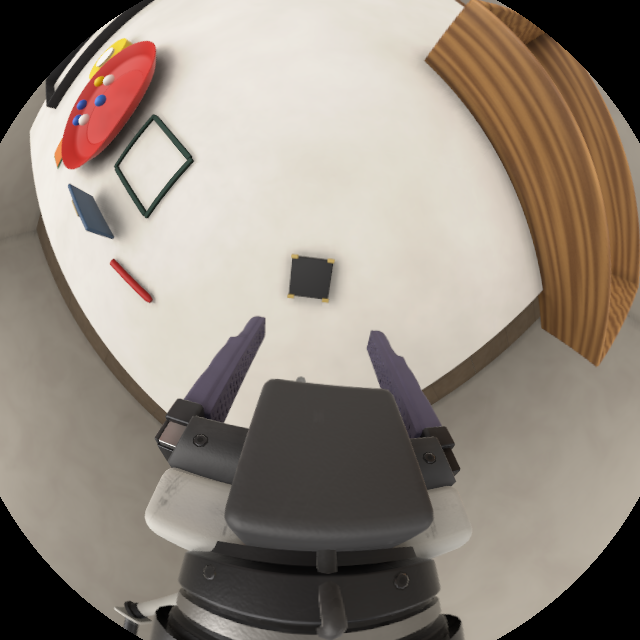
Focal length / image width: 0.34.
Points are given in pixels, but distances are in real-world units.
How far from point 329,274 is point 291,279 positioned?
0.184 feet

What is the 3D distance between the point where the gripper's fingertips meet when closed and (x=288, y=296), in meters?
0.168

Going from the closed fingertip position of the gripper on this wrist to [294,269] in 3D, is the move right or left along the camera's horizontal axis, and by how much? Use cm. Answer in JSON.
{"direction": "left", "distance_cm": 3.5}

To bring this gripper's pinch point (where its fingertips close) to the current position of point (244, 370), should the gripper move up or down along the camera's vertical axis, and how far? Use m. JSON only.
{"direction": "down", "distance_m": 0.018}

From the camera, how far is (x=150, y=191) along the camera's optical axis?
0.264 meters

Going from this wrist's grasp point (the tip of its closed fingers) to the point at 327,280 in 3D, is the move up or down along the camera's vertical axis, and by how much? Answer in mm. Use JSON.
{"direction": "up", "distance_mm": 68}

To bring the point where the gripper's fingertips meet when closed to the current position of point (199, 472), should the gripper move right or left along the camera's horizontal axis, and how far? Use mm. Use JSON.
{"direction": "left", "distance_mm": 28}

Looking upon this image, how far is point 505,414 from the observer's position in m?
0.953

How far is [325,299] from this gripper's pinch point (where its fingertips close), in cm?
16.2

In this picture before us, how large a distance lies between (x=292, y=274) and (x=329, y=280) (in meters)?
0.055

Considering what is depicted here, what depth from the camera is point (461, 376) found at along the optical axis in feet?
4.469

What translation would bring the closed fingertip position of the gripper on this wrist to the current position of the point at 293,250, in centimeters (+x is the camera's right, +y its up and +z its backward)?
(-3.7, 11.4, -14.7)

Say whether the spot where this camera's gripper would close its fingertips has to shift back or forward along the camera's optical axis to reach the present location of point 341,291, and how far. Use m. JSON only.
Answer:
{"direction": "forward", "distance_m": 0.171}

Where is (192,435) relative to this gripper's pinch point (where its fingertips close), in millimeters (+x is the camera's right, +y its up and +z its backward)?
(-35, -23, 119)

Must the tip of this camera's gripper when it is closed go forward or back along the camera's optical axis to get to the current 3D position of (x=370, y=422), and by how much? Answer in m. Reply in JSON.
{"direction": "back", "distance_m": 0.129}

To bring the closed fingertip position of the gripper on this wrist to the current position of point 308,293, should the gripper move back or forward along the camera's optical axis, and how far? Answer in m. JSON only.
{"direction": "forward", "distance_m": 0.158}

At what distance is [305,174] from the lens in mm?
271

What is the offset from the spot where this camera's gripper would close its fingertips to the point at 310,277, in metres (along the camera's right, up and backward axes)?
(-0.012, 0.072, -0.148)

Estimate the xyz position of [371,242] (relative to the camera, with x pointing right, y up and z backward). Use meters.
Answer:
(0.077, 0.116, -0.309)

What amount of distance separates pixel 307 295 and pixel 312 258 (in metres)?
0.056
